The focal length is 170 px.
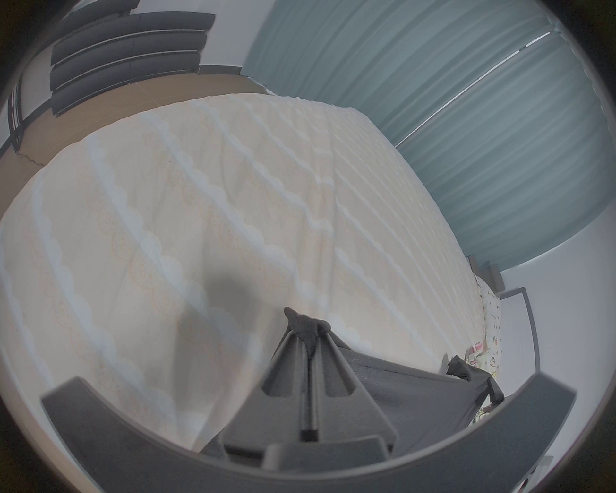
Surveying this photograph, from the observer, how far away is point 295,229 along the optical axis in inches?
7.21

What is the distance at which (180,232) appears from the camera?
0.119 metres

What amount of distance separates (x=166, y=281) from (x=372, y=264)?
243 mm

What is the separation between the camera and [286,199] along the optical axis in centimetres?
19.4

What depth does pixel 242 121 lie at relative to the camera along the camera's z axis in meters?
0.207

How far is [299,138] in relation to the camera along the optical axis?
10.64 inches

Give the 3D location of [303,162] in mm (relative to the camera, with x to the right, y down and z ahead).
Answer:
(-5, -131, 243)

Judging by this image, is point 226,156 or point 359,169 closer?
point 226,156

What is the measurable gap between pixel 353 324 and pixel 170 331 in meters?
0.175

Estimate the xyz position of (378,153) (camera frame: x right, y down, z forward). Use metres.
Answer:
(0.269, -0.349, 0.546)

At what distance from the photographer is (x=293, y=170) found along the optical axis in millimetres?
223

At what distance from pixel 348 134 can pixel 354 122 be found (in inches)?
8.65

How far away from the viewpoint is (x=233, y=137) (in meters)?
0.186

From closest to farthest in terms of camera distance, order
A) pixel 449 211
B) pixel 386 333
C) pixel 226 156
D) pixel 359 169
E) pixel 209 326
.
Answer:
pixel 209 326
pixel 226 156
pixel 386 333
pixel 359 169
pixel 449 211

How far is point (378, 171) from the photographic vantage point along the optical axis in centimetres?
43.8

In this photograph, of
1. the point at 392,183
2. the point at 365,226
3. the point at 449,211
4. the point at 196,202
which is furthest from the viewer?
the point at 449,211

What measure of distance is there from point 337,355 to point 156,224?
6.27 inches

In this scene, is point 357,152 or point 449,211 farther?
point 449,211

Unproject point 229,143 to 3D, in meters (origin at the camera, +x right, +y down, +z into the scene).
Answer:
(-0.097, -0.130, 0.179)

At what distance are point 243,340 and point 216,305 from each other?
0.034 meters

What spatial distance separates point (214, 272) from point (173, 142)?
0.508 ft

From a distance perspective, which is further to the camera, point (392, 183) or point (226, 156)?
point (392, 183)

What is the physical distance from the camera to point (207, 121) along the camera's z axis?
170 mm
